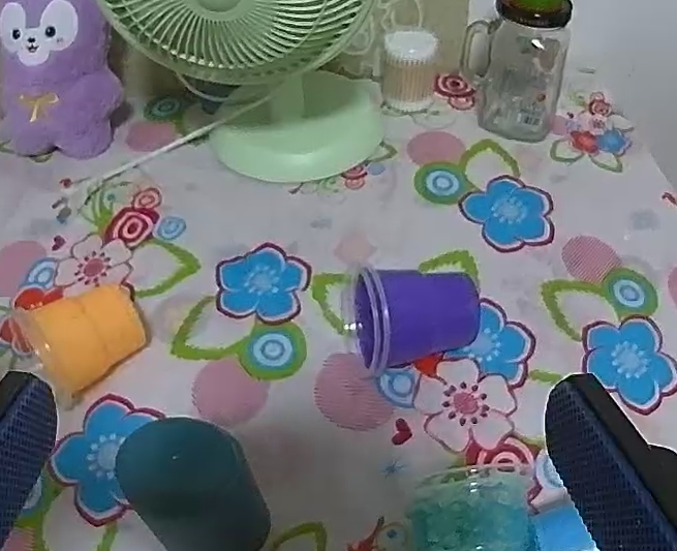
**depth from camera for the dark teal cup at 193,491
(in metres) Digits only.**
0.278

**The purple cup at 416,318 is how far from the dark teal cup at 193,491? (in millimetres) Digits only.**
185

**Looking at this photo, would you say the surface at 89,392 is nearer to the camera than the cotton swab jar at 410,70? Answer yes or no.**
Yes.

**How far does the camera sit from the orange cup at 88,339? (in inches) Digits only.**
16.0

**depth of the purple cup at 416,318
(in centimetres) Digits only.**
40.4

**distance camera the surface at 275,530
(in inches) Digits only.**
14.6

